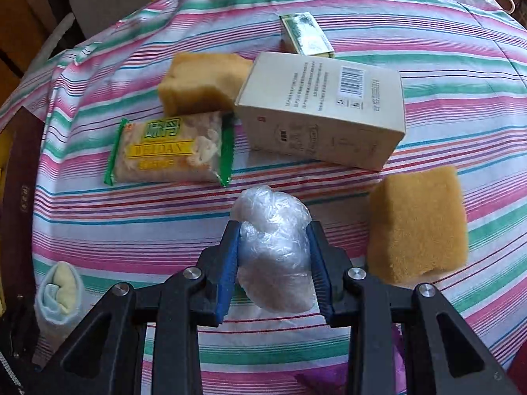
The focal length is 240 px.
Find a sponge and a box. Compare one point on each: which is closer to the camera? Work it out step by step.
Sponge: at (419, 233), depth ~ 10.5 cm
Box: at (336, 111), depth ~ 12.5 cm
Depths: 10.5 < 12.5
Closer: sponge
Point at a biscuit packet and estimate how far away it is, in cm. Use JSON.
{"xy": [181, 148], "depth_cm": 16.2}
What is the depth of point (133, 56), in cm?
23.3
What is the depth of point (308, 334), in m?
0.118
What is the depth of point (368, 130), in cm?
12.3
